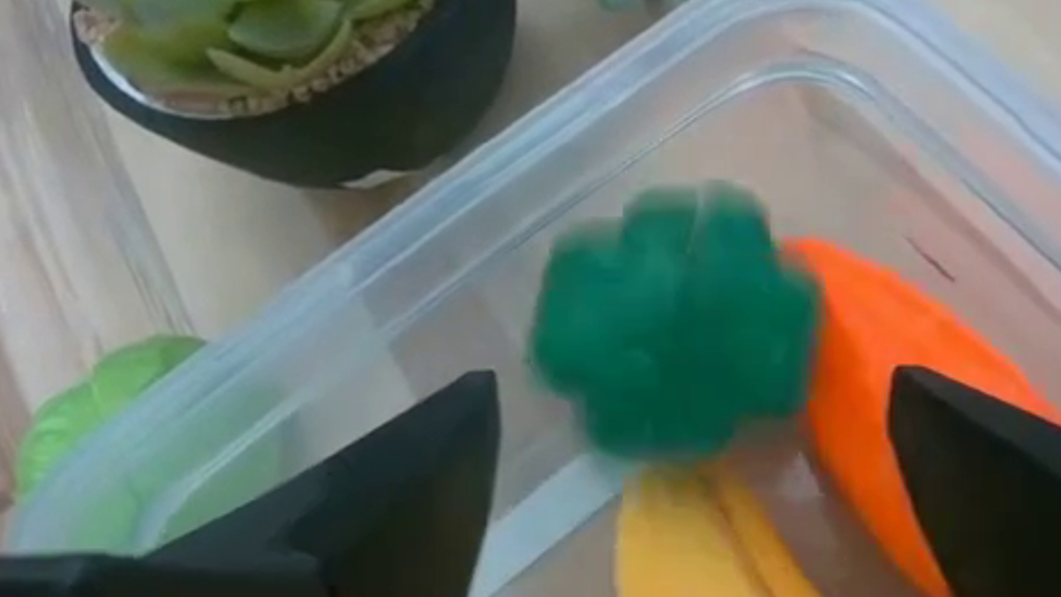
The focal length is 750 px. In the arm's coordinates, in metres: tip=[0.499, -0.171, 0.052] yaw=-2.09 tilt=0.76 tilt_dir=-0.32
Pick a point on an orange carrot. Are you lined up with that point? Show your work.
Orange carrot: at (859, 360)
Where the gripper would land if lowered vertically: (706, 412)
Offset right in the picture ~ 0.025 m
Offset up in the picture ~ 0.010 m
Picture right, in the arm's axes = (cos(yaw), sin(yaw)) = (cos(-2.09), sin(-2.09)) = (-0.496, -0.868)
Picture up, in the arm's axes = (-sin(yaw), cos(yaw)) = (0.868, -0.496)
Move = offset right * picture right + offset up * picture up = 0.025 * (-0.496, -0.868) + 0.010 * (0.868, -0.496) = (-0.004, -0.027) m
New position = tip + move = (0.499, -0.171) + (-0.004, -0.027) = (0.495, -0.198) m
Length of the move = sqrt((-0.004)**2 + (-0.027)**2) = 0.027 m
Lined up (within 0.02 m)? 0.027 >= 0.02, so no
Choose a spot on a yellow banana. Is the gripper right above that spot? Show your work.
Yellow banana: at (727, 575)
Where the gripper would land if lowered vertically: (706, 412)
Offset right in the picture ~ 0.001 m
Offset up in the picture ~ -0.025 m
Picture right, in the arm's axes = (cos(yaw), sin(yaw)) = (cos(-2.09), sin(-2.09)) = (-0.496, -0.868)
Picture up, in the arm's axes = (-sin(yaw), cos(yaw)) = (0.868, -0.496)
Move = offset right * picture right + offset up * picture up = 0.001 * (-0.496, -0.868) + (-0.025) * (0.868, -0.496) = (-0.022, 0.012) m
New position = tip + move = (0.499, -0.171) + (-0.022, 0.012) = (0.477, -0.159) m
Length of the move = sqrt((-0.022)**2 + 0.012**2) = 0.025 m
Lined up (within 0.02 m)? 0.025 >= 0.02, so no
